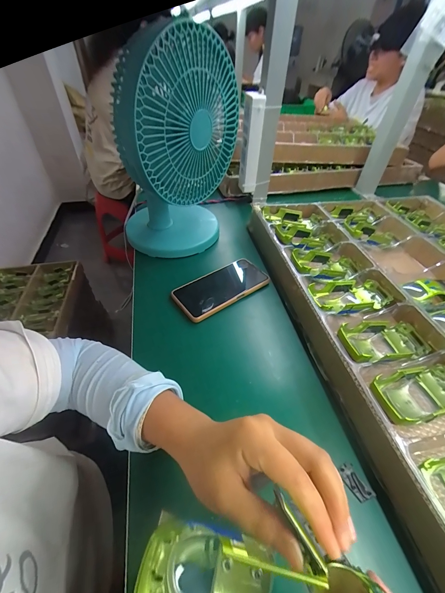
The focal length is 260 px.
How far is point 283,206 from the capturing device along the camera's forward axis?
570mm

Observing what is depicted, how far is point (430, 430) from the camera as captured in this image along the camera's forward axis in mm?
294

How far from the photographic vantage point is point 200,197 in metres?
0.47

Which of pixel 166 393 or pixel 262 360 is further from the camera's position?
pixel 262 360

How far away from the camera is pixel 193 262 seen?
1.703ft

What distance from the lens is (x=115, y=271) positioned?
5.234ft

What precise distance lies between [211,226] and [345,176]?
1.580 feet

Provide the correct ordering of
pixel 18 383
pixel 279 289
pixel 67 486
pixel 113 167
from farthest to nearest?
pixel 113 167, pixel 279 289, pixel 67 486, pixel 18 383

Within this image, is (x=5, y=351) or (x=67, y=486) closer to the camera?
(x=5, y=351)

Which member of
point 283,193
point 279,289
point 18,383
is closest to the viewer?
point 18,383

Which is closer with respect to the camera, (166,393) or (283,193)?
(166,393)

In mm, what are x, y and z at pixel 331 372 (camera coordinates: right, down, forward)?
(137, 95, 320)

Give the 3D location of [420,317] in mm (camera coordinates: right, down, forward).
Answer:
(287, 30, 370)

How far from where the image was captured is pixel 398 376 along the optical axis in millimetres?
307

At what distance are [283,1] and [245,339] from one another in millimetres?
564

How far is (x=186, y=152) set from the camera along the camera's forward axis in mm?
396

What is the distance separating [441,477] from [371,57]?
4.826 feet

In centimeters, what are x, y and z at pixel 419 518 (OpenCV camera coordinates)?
(16.7, 18.8, 21.7)

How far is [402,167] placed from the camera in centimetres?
79.4

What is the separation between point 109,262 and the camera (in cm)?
157.6

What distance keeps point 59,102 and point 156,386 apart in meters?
1.66

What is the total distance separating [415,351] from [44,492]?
495 millimetres

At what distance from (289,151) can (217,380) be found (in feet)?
2.37
